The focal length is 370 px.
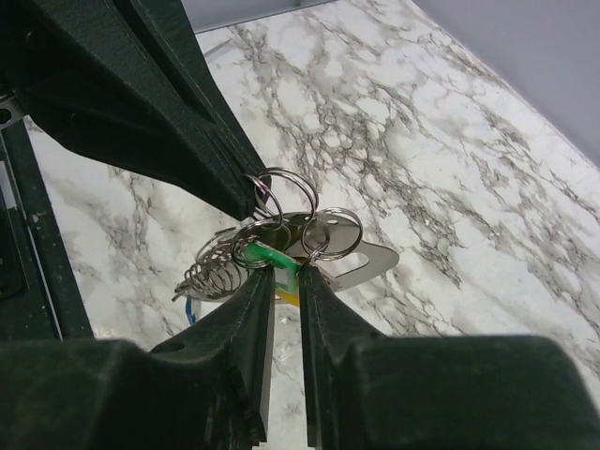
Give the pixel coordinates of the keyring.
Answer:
(367,259)

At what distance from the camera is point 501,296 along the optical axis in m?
0.43

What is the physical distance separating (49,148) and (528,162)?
66.6cm

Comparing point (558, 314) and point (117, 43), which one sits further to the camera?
point (558, 314)

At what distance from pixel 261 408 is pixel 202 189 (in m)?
0.07

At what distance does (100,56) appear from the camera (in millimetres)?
95

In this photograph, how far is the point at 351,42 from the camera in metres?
0.64

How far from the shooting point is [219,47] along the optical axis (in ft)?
1.88

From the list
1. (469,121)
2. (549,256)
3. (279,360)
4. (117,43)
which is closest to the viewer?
(117,43)

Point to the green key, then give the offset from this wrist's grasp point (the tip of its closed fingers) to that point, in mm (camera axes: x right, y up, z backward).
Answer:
[272, 255], offset (-6, 9, 7)

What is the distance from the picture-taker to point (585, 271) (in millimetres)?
464

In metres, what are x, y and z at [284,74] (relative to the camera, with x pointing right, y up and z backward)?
(-0.029, 0.241, -0.577)

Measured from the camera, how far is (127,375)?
0.04 m

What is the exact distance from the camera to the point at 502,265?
1.490 feet

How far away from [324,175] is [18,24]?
40.4 cm

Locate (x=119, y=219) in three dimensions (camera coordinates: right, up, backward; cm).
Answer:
(-21.5, 0.9, -42.8)

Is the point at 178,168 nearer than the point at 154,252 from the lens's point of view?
Yes

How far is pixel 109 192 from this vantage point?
1.457ft

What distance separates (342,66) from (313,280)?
56.1 cm
